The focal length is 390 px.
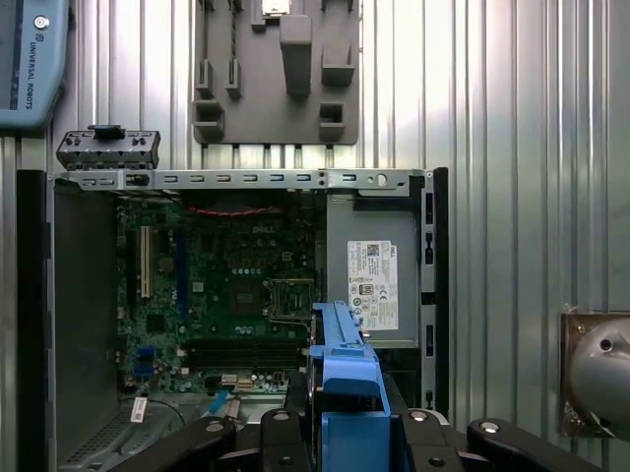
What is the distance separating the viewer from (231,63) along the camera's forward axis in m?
0.465

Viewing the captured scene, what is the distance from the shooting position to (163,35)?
492 mm

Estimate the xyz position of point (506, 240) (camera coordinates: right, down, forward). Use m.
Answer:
(0.248, -0.004, 0.497)

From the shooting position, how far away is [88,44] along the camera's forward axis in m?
0.489

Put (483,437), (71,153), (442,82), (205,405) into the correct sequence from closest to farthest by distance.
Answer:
(483,437)
(71,153)
(205,405)
(442,82)

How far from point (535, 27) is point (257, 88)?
0.369 metres

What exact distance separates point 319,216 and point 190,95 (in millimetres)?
225

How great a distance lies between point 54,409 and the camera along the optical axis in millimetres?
326

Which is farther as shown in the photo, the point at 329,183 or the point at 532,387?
the point at 532,387

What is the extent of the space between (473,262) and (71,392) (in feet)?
1.532

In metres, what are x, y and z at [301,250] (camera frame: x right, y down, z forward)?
(-0.014, 0.008, 0.473)

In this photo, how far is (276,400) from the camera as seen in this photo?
0.477m

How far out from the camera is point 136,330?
1.548 feet

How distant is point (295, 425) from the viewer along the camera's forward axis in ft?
0.349

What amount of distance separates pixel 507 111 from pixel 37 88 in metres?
0.577

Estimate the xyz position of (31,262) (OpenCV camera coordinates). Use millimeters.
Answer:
(-233, 16, 319)

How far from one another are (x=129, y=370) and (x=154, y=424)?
3.00 inches

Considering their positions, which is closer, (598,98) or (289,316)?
(289,316)

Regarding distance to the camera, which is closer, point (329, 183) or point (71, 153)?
point (329, 183)

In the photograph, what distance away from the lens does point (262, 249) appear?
1.553ft

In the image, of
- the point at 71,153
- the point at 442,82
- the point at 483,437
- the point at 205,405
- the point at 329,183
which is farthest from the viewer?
the point at 442,82

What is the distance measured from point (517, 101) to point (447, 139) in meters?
0.105

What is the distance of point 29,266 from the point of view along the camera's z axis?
0.319 meters
